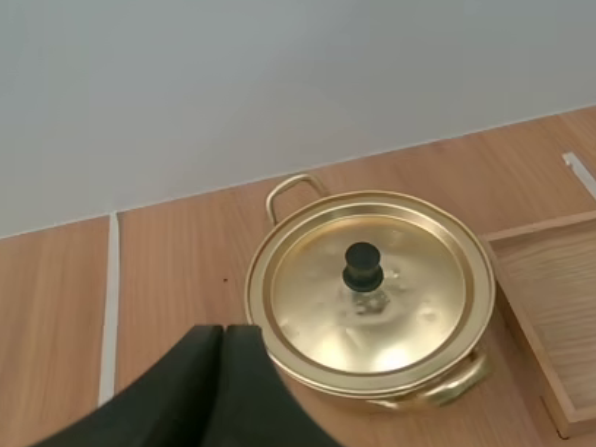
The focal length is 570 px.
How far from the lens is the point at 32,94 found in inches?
18.18

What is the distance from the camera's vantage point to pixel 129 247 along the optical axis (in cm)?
54.4

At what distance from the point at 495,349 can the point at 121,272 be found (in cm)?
32.9

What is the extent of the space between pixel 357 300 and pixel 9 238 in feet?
1.272

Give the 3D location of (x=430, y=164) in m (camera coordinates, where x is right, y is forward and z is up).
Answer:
(0.130, 0.562, 0.059)

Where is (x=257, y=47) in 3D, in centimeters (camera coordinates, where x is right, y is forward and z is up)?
(-3.4, 47.0, 14.7)

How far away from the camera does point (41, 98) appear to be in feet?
1.532

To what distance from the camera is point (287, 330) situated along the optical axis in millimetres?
382

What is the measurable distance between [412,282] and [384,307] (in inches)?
1.12

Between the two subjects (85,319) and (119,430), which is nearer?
(119,430)

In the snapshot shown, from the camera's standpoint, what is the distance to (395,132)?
56.6cm

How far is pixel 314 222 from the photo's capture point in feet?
1.445

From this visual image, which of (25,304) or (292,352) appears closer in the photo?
(292,352)

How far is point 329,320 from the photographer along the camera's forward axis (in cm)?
37.7

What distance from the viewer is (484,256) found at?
0.392 meters

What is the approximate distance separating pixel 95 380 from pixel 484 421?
0.296m

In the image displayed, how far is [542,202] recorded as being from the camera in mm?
511

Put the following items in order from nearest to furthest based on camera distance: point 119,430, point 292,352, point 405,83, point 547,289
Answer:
point 119,430 < point 292,352 < point 547,289 < point 405,83

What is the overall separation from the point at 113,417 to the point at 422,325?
1.013 ft

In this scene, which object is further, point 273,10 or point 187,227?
point 187,227

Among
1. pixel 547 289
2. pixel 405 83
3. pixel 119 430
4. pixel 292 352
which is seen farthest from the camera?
pixel 405 83

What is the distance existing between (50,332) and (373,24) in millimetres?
383

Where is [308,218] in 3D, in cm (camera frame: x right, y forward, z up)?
(0.8, 44.0, 0.4)
